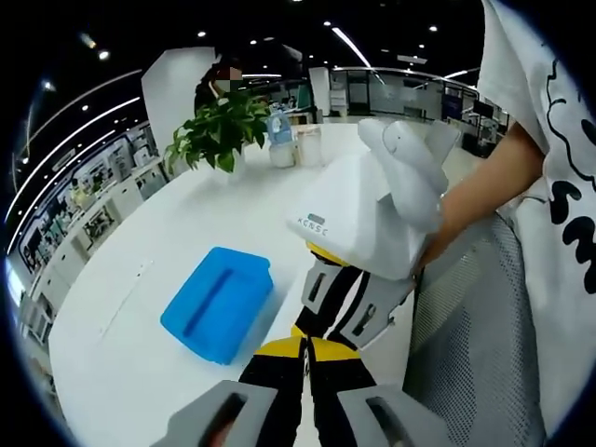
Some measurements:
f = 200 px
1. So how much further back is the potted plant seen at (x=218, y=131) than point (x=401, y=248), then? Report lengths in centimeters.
36.3 cm
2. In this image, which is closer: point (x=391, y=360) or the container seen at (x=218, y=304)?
point (x=391, y=360)
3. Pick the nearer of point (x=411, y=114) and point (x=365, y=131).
point (x=365, y=131)
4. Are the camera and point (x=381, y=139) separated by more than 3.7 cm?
yes
